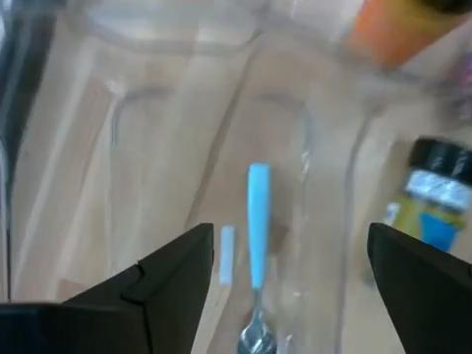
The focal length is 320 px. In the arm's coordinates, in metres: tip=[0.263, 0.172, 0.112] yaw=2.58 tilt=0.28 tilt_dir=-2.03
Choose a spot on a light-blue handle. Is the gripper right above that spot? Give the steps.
Light-blue handle: at (260, 168)
Going straight down, the gripper lands at: (284, 194)
Gap right in the image: about -0.018 m
Gap up in the image: about 0.018 m
Image right, in the arm's axes = (cos(yaw), sin(yaw)) = (cos(2.58), sin(2.58)) = (-0.846, 0.533)
Image up, in the arm's axes = (-sin(yaw), cos(yaw)) = (-0.533, -0.846)
Move = gap right * image right + gap up * image up = -0.018 * (-0.846, 0.533) + 0.018 * (-0.533, -0.846) = (0.006, -0.025) m
Target = tip + move = (0.263, 0.172) + (0.006, -0.025) = (0.269, 0.147) m
Length of the move = sqrt(0.006^2 + (-0.025)^2) = 0.026 m
Lined up (within 0.02 m)? 0.026 >= 0.02, so no
